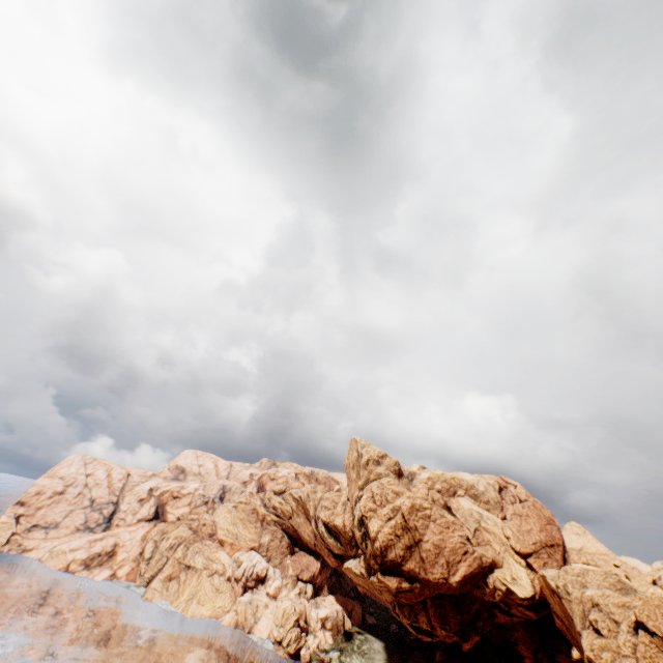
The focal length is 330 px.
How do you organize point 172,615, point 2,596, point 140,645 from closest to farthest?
point 140,645 < point 2,596 < point 172,615

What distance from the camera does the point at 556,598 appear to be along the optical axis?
53.1m

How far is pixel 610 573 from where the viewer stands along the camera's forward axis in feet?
161

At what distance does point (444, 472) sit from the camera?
253 ft

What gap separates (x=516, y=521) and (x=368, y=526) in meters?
31.3

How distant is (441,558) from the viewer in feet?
187

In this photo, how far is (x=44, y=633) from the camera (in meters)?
54.8

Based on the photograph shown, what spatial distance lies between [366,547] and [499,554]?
2497cm

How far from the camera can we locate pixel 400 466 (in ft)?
246

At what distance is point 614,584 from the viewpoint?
4766cm

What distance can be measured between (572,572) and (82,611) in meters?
89.9

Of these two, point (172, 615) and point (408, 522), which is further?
point (172, 615)

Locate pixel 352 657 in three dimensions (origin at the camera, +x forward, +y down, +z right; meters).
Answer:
(71.44, 70.21, 4.58)

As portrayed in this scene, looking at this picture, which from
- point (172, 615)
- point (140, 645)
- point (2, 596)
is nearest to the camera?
point (140, 645)

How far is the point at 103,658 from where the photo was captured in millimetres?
51844

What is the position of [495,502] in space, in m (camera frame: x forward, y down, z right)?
(76.56, 39.60, 37.92)

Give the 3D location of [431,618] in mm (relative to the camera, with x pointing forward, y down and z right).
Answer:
(60844, 52763, 18348)

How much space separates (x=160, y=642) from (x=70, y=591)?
30488 mm

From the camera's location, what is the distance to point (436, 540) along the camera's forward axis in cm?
5828

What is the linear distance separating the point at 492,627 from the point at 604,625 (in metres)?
39.0

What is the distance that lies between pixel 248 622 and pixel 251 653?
35.7 feet

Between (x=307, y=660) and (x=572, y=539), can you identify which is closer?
(x=307, y=660)

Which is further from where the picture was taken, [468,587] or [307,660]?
[307,660]
